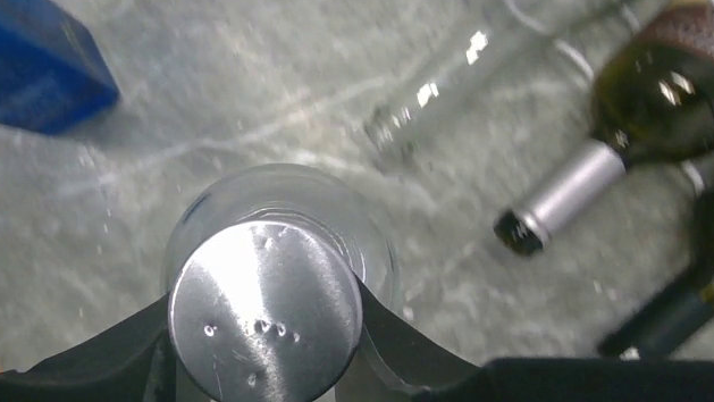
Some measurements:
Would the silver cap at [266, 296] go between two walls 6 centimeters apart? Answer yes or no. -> yes
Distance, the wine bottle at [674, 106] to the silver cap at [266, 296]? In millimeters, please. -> 265 millimeters
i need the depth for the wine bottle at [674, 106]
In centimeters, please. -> 24.7 centimeters
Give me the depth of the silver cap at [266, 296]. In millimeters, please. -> 83 millimeters
